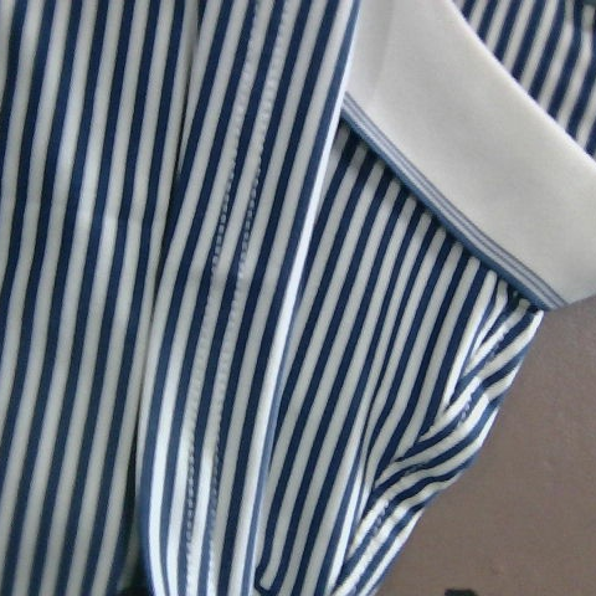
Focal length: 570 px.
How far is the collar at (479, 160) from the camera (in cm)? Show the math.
Real size ≈ 4.0 cm
Endpoints: (430, 208), (538, 105)
Size in the image = √((538 − 430)² + (208 − 105)²) = 149 px
Depth = focal length × real size / size in the image = 570 × 4.0 / 149 = 15.3 cm
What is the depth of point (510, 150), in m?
0.154
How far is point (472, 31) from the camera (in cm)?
15.3
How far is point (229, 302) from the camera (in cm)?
14.1
